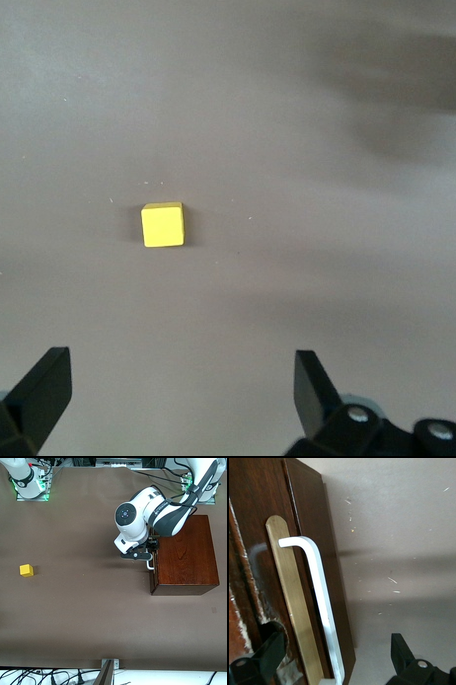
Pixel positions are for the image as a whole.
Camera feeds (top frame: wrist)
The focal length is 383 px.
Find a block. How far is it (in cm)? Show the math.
Location: (164, 224)
Edges: (141, 226), (185, 223)
Size in pixels = sqrt((185 - 141)**2 + (226 - 223)**2) = 44 px
Actual size ~ 5.4 cm
Distance = focal length * actual size / size in pixels = 383 * 5.4 / 44 = 47.0 cm
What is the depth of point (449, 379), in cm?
59.2
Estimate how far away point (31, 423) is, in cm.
11.8
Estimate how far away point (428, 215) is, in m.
0.54
